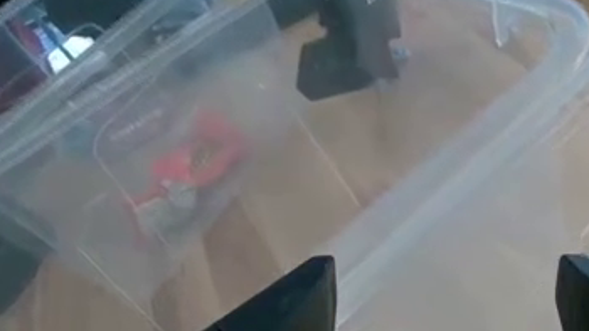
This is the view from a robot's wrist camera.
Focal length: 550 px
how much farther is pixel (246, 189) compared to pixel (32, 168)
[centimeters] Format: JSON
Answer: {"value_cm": 14.8}
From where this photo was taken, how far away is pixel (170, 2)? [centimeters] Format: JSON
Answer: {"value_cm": 36.9}
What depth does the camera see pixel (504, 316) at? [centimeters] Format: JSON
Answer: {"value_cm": 25.7}
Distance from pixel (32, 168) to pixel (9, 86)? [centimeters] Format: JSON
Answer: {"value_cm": 21.1}
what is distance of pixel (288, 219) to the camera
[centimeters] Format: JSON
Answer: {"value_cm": 38.0}
